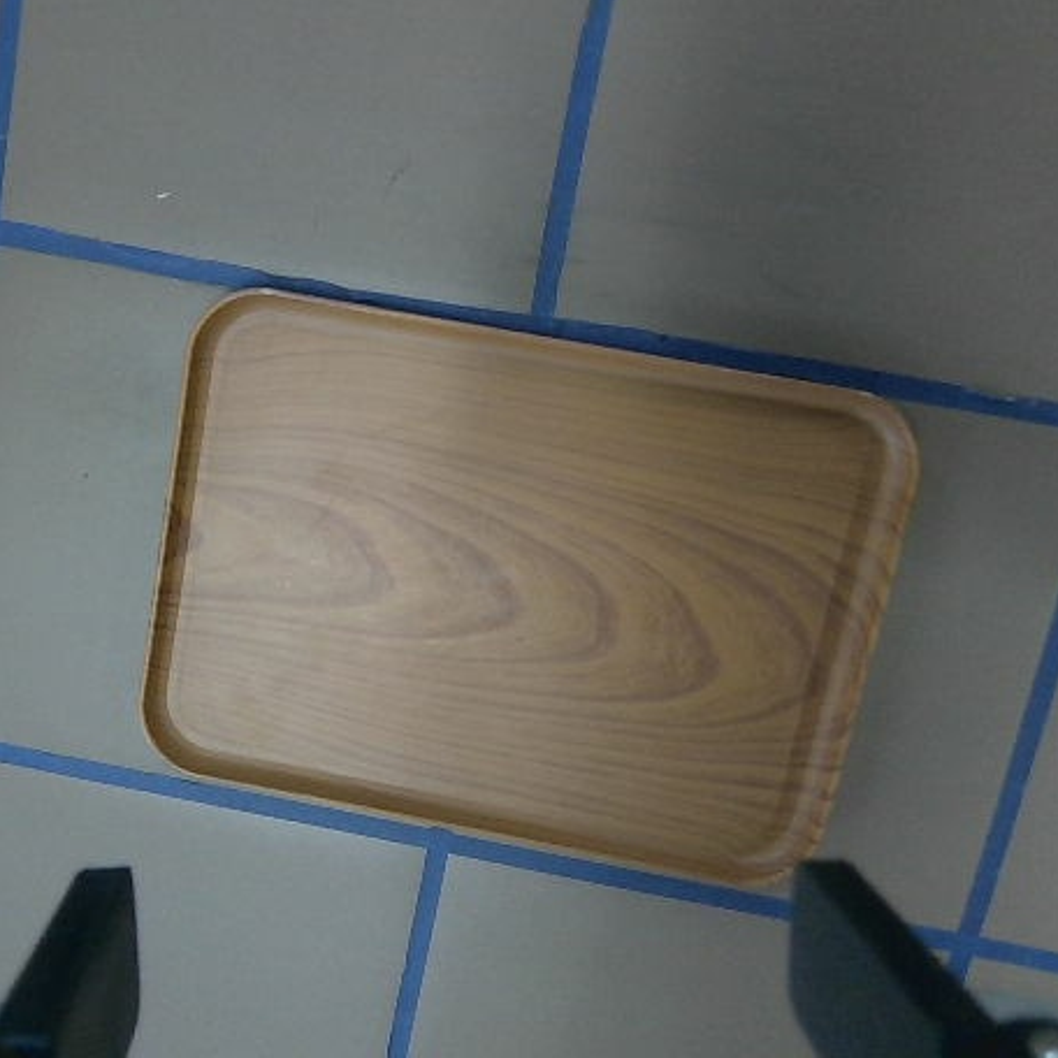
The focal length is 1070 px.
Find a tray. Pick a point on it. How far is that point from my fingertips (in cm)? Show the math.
Where the fingertips would meet: at (456, 890), depth ~ 16.0 cm
Tray: at (502, 583), depth ~ 47.1 cm
Ahead = object depth - fingertip depth = 47.1 - 16.0 = 31.1 cm
Right of the fingertips ~ 4.3 cm
Down from the fingertips ~ -2.2 cm
Straight-line distance = sqrt(ahead**2 + right**2 + down**2) = sqrt(31.1**2 + 4.3**2 + (-2.2)**2) = 31.5 cm
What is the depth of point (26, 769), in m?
0.509
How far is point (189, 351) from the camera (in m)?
0.456
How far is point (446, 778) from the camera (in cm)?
48.9
